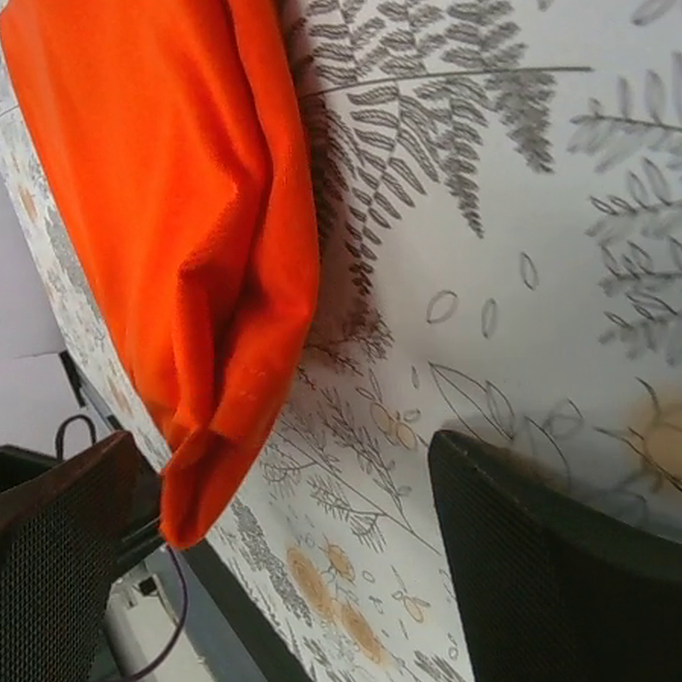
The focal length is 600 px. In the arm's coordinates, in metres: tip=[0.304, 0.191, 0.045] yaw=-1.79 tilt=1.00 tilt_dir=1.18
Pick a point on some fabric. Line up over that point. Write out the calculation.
Fabric: at (157, 101)
Going straight down, the gripper lands at: (386, 390)
Error right in the image: about -0.074 m
Error up in the image: about 0.061 m
Image right, in the arm's axes = (cos(yaw), sin(yaw)) = (cos(-1.79), sin(-1.79)) = (-0.217, -0.976)
Image up, in the arm's axes = (-sin(yaw), cos(yaw)) = (0.976, -0.217)
Move = error right * image right + error up * image up = -0.074 * (-0.217, -0.976) + 0.061 * (0.976, -0.217) = (0.076, 0.059) m
Target = tip + move = (0.304, 0.191) + (0.076, 0.059) = (0.380, 0.250) m
Distance to move = sqrt(0.076^2 + 0.059^2) = 0.096 m
Lined up to begin with (within 0.02 m)? 0.096 >= 0.02, so no
